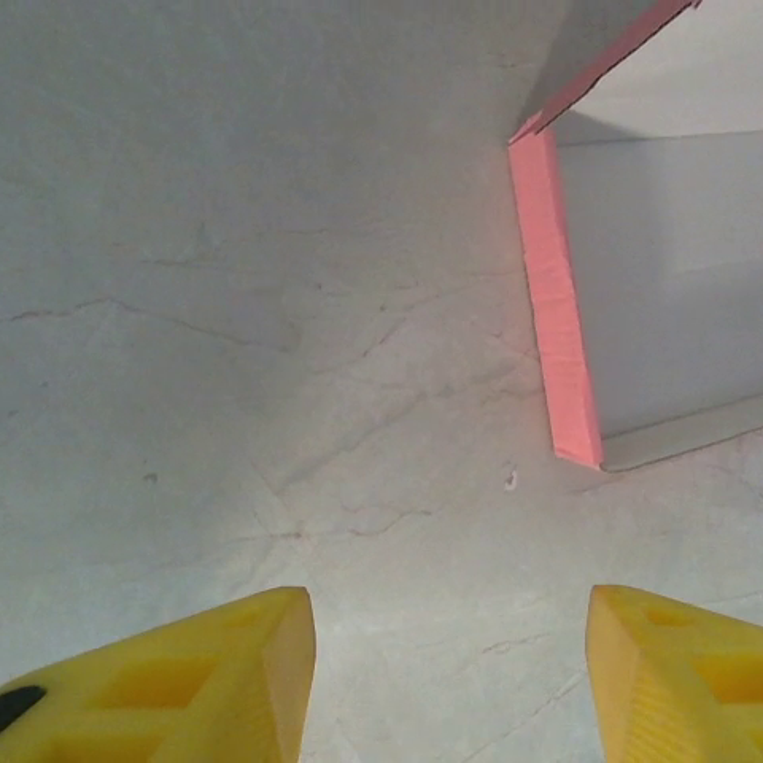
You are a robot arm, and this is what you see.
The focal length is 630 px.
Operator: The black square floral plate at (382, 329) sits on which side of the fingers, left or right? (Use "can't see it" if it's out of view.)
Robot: can't see it
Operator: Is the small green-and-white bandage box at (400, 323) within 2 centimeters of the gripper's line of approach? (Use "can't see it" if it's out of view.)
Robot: can't see it
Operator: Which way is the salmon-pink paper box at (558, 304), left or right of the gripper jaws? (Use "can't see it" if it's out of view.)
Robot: right
